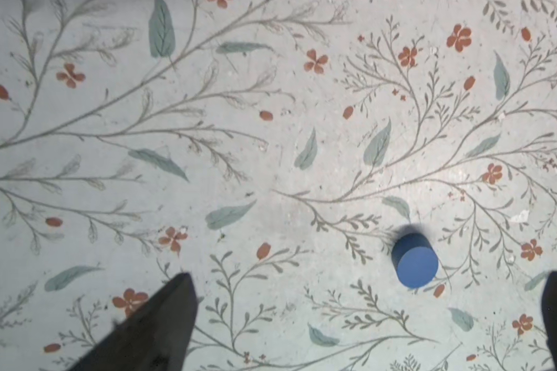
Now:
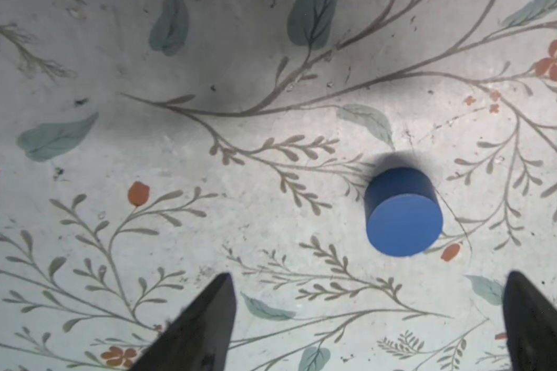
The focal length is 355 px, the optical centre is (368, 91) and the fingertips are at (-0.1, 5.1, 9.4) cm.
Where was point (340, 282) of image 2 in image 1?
[371, 314]
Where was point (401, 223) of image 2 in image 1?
[416, 265]
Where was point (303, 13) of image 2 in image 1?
[372, 149]
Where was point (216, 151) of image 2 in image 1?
[314, 223]
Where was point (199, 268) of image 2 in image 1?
[285, 304]
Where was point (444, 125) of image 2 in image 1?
[437, 208]
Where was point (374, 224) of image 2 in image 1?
[400, 267]
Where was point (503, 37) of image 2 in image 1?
[466, 162]
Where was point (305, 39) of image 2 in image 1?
[371, 162]
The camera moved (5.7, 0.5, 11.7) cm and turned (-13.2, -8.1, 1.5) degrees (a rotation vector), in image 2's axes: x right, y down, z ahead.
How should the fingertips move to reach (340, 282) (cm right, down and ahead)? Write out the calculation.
In image 1: (371, 314)
Lens distortion: small
With the camera's turn undone = (371, 314) rotated by (13.2, 8.1, -1.5) degrees = (423, 214)
Parallax in x = 423 - 340 = 83 px
Pixels from centre = 423 - 368 = 55 px
Depth = (focal length * move right - pixels from centre * move ahead) / parallax = (355 * 5.7 - 55 * 11.7) / 83 = (2023.5 - 643.5) / 83 = 1380 / 83 = 16.6 cm
Right of the camera ~ -1.3 cm
Down from the camera ~ 8.4 cm
From the fingertips = (right, down, depth) - fingertips = (-1.3, 8.4, 16.6) - (-0.1, 5.1, 9.4) = (-1.2, 3.3, 7.2) cm
Is that point where the fingertips would close? no
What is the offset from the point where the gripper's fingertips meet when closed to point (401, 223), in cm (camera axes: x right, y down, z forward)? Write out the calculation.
In image 1: (416, 265)
Lens distortion: small
With the camera's turn undone = (416, 265) rotated by (13.2, 8.1, -1.5) degrees = (466, 174)
Parallax in x = 466 - 401 = 65 px
Pixels from centre = 466 - 368 = 98 px
Depth = (focal length * move right - pixels from centre * move ahead) / parallax = (355 * 5.7 - 98 * 11.7) / 65 = (2023.5 - 1146.6) / 65 = 876.9 / 65 = 13.5 cm
Right of the camera ~ 1.3 cm
Down from the camera ~ 4.7 cm
From the fingertips = (right, down, depth) - fingertips = (1.3, 4.7, 13.5) - (-0.1, 5.1, 9.4) = (1.4, -0.4, 4.1) cm
Is that point where the fingertips would close? no
